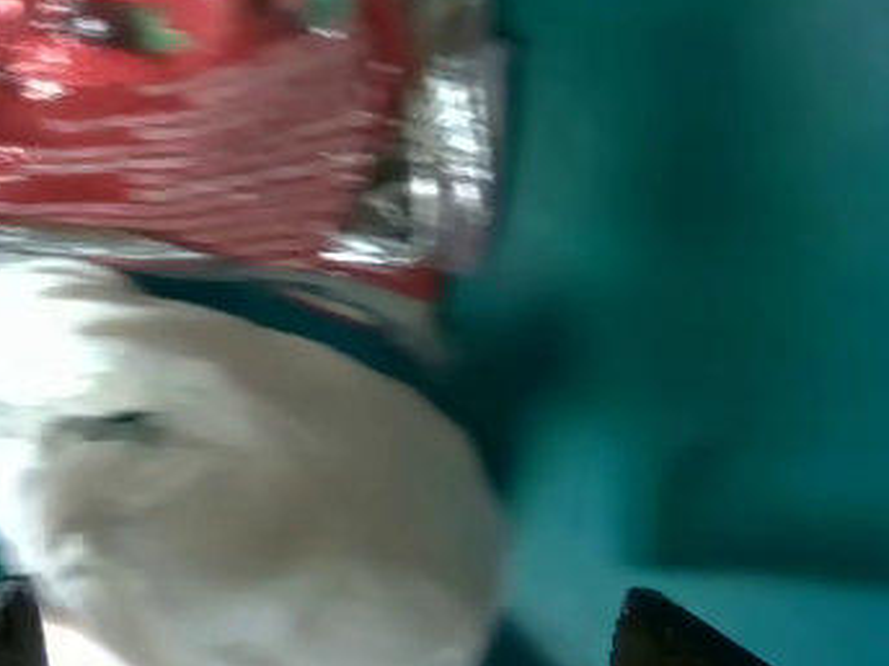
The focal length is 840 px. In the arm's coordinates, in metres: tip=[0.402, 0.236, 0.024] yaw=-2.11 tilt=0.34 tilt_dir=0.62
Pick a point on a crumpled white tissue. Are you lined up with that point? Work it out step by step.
Crumpled white tissue: at (228, 509)
Going straight down, the gripper lands at: (321, 632)
Error right in the image: about -0.010 m
Error up in the image: about 0.015 m
Image right, in the arm's axes = (cos(yaw), sin(yaw)) = (cos(-2.11), sin(-2.11)) = (-0.513, -0.858)
Image up, in the arm's axes = (-sin(yaw), cos(yaw)) = (0.858, -0.513)
Move = error right * image right + error up * image up = -0.010 * (-0.513, -0.858) + 0.015 * (0.858, -0.513) = (0.018, 0.001) m
New position = tip + move = (0.402, 0.236) + (0.018, 0.001) = (0.420, 0.237) m
Length of the move = sqrt(0.018^2 + 0.001^2) = 0.018 m
Lined up (within 0.02 m)? 0.018 < 0.02, so yes
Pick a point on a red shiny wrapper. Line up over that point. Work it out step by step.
Red shiny wrapper: at (76, 42)
Going straight down, the gripper lands at: (321, 632)
Error right in the image: about -0.033 m
Error up in the image: about 0.064 m
Image right, in the arm's axes = (cos(yaw), sin(yaw)) = (cos(-2.11), sin(-2.11)) = (-0.513, -0.858)
Image up, in the arm's axes = (-sin(yaw), cos(yaw)) = (0.858, -0.513)
Move = error right * image right + error up * image up = -0.033 * (-0.513, -0.858) + 0.064 * (0.858, -0.513) = (0.072, -0.005) m
New position = tip + move = (0.402, 0.236) + (0.072, -0.005) = (0.474, 0.231) m
Length of the move = sqrt(0.072^2 + (-0.005)^2) = 0.072 m
Already lined up (within 0.02 m)? 0.072 >= 0.02, so no
